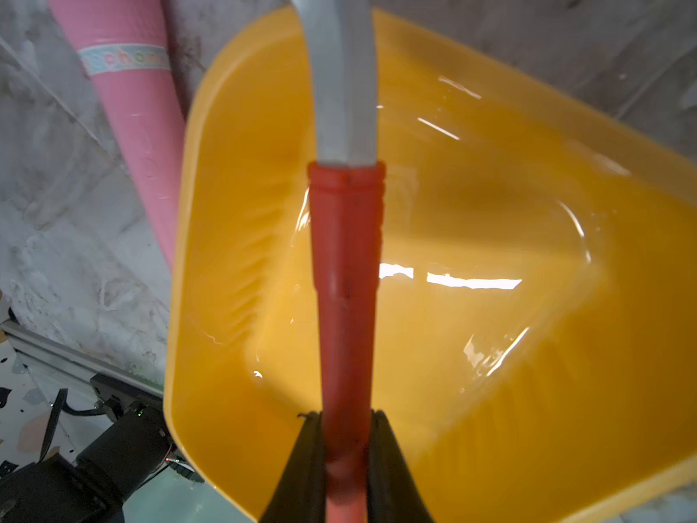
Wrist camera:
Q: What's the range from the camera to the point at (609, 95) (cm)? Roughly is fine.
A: 10 cm.
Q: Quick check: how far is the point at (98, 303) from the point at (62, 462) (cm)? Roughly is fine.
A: 13 cm.
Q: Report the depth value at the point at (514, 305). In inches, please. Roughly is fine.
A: 5 in.
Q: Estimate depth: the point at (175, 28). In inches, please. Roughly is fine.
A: 6 in.
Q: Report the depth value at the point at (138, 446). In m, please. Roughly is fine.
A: 0.30 m.
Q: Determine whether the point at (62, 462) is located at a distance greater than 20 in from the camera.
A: No.
